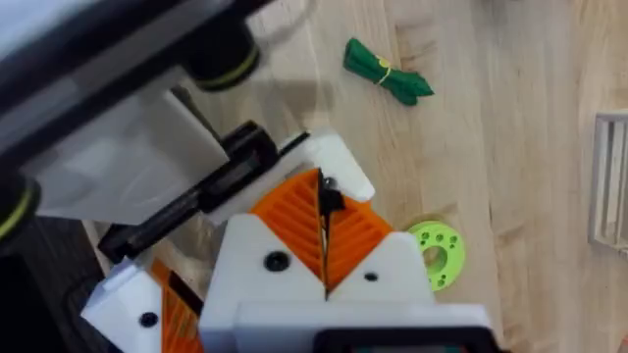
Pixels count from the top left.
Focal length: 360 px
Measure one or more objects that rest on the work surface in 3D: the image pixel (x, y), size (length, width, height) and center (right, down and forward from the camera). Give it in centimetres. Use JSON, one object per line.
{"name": "green cloth bundle", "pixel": [405, 86], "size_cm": [9.9, 3.0, 2.8], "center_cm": [7.3, -10.7, 37.2]}

